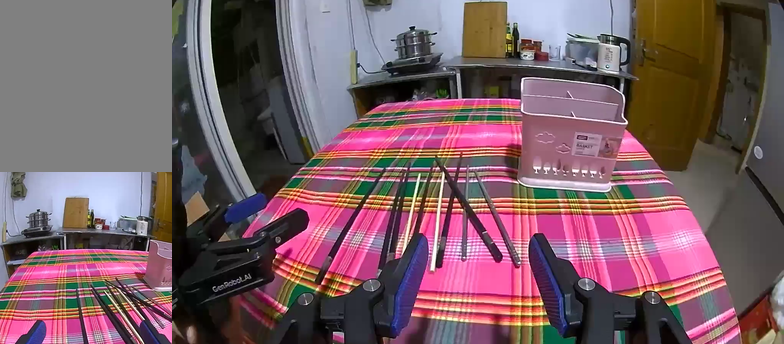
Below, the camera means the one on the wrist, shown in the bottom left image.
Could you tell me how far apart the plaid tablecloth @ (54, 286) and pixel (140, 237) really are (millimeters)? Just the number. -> 1691
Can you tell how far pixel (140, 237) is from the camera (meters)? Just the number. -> 1.726
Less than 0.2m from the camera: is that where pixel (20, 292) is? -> no
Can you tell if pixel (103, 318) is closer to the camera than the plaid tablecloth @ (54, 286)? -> yes
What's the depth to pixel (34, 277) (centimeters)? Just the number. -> 39.4
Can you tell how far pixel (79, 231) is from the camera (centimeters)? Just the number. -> 136.2
